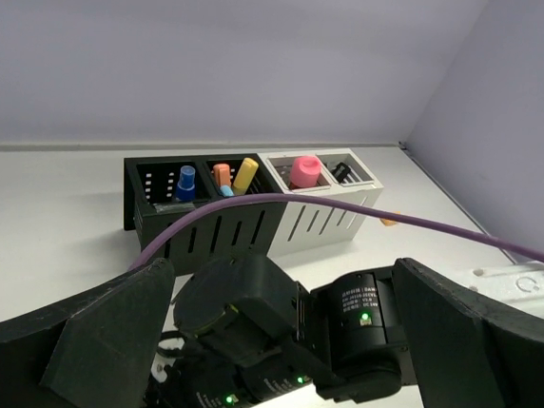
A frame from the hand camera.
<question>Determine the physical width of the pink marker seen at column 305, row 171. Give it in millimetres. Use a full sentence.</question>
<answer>Measured across, the pink marker seen at column 305, row 171 comes to 43 millimetres.</answer>
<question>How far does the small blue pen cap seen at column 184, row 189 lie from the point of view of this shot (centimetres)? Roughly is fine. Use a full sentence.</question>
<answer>The camera sees the small blue pen cap seen at column 184, row 189 at a depth of 45 centimetres.</answer>
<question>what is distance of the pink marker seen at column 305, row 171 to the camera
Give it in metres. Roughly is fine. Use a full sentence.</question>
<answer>The pink marker seen at column 305, row 171 sits 0.53 metres from the camera.</answer>
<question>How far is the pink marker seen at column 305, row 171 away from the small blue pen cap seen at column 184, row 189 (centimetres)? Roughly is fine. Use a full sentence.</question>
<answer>The vector from the pink marker seen at column 305, row 171 to the small blue pen cap seen at column 184, row 189 has a length of 17 centimetres.</answer>
